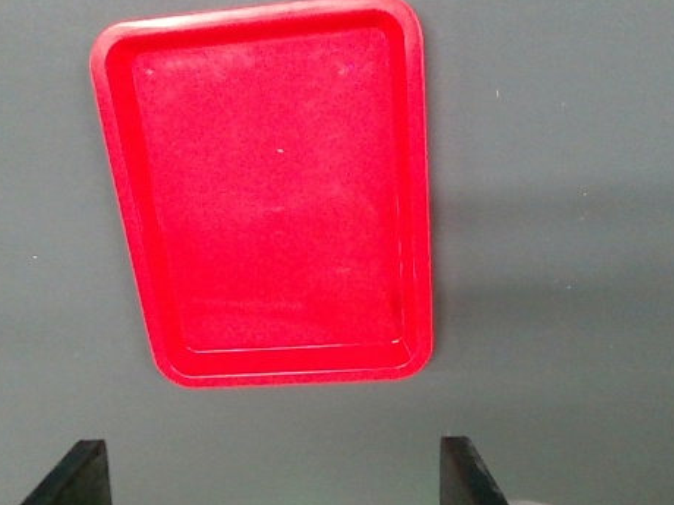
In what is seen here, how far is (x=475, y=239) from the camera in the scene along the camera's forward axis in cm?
51.1

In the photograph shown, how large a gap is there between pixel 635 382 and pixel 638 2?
0.338m

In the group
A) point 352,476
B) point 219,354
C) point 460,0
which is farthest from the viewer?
point 352,476

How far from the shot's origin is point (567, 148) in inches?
19.00

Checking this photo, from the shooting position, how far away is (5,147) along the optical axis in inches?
19.70

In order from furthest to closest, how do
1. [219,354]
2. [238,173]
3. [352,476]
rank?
[352,476]
[219,354]
[238,173]

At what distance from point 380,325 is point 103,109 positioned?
0.312 m

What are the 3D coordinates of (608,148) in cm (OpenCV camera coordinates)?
(22.6, -8.6, 48.1)

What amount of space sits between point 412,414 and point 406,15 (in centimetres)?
37.1

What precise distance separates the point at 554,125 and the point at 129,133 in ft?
1.174

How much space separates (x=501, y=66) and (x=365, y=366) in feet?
0.936

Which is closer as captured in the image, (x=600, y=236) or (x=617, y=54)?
(x=617, y=54)

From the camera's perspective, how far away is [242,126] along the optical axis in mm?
486

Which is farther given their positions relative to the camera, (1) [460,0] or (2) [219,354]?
(2) [219,354]

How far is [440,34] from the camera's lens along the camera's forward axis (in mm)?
458

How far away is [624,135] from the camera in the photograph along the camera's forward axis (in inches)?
18.80

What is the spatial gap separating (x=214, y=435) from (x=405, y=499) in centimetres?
21.5

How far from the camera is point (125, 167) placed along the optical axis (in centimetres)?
48.2

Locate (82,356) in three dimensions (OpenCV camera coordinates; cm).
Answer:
(-26.1, 10.7, 56.8)

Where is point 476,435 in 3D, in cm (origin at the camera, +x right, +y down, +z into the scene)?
(14.1, 18.5, 57.6)

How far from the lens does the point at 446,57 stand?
1.519ft

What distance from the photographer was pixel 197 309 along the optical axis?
54.5 cm

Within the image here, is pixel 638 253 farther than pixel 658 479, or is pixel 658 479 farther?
pixel 658 479
